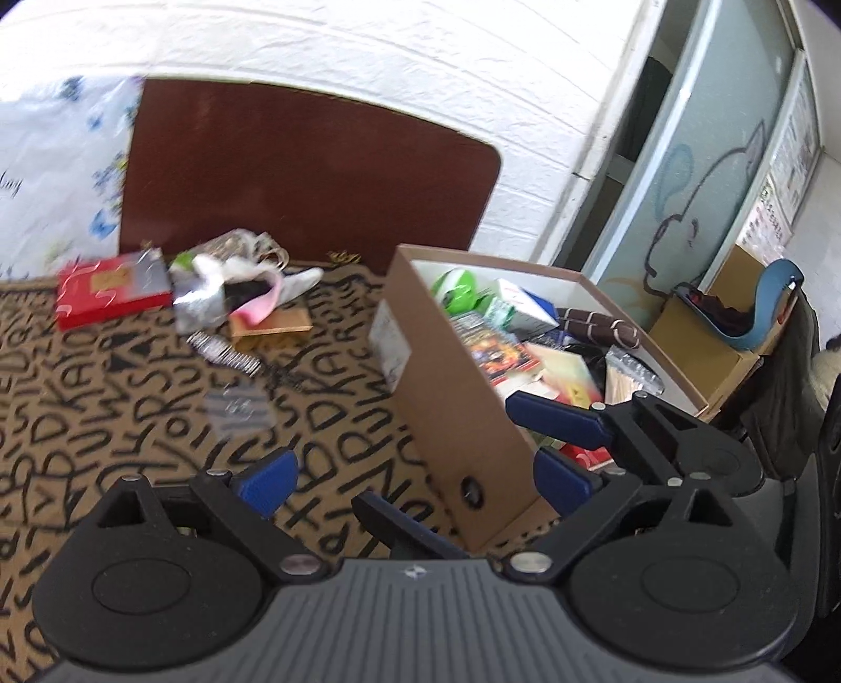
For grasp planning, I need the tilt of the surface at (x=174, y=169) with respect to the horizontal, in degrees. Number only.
86
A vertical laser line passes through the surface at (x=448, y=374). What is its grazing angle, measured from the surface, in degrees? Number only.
0
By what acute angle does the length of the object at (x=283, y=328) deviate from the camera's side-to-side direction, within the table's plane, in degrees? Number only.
28
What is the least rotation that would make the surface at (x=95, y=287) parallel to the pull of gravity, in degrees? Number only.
90
